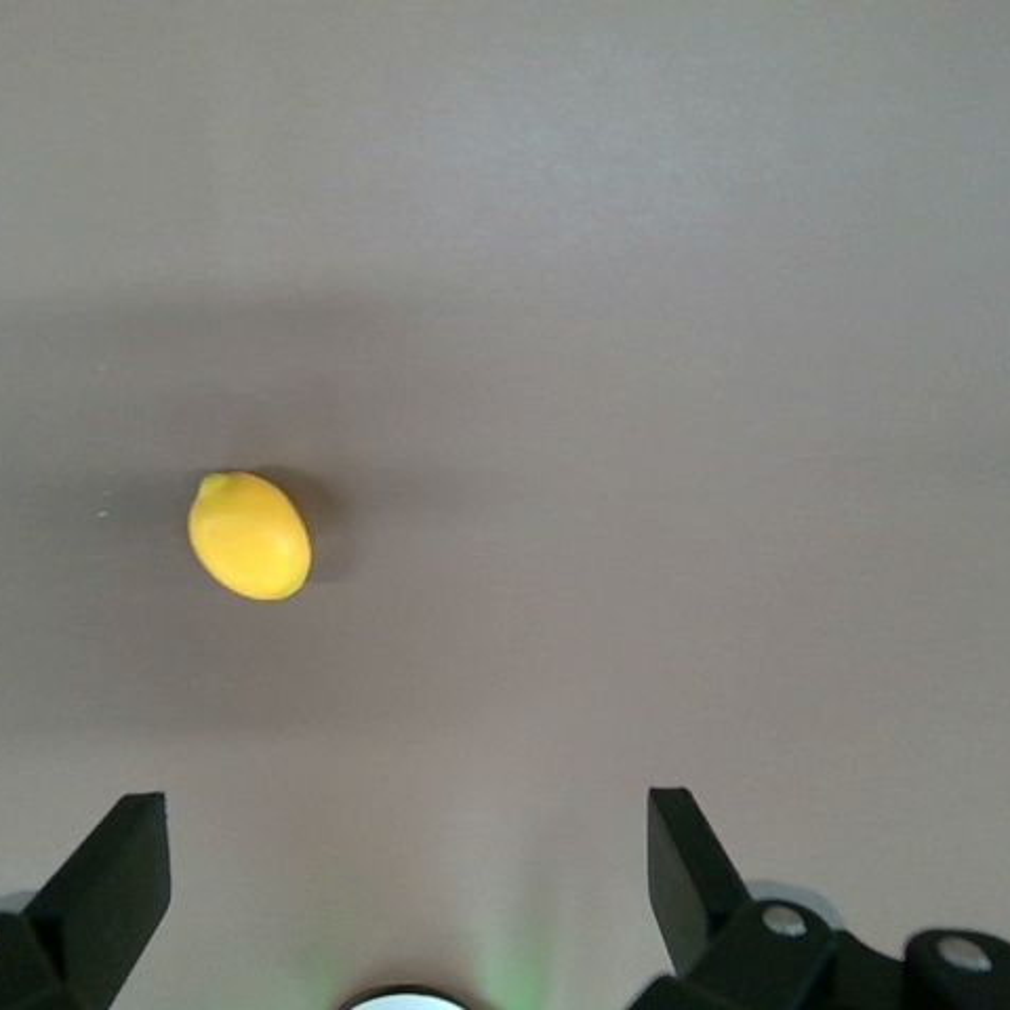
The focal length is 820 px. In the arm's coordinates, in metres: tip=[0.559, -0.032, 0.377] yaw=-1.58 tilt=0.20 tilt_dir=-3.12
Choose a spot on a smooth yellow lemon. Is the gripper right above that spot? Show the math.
Smooth yellow lemon: at (249, 535)
Going straight down, the gripper lands at: (433, 417)
Error right in the picture: about -0.111 m
Error up in the picture: about -0.059 m
Picture right, in the arm's axes = (cos(yaw), sin(yaw)) = (cos(-1.58), sin(-1.58)) = (-0.009, -1.000)
Picture up, in the arm's axes = (-sin(yaw), cos(yaw)) = (1.000, -0.009)
Move = error right * picture right + error up * picture up = -0.111 * (-0.009, -1.000) + (-0.059) * (1.000, -0.009) = (-0.058, 0.112) m
Target = tip + move = (0.559, -0.032) + (-0.058, 0.112) = (0.501, 0.080) m
Distance to move = sqrt((-0.058)^2 + 0.112^2) = 0.126 m
Lined up (within 0.02 m)? 0.126 >= 0.02, so no
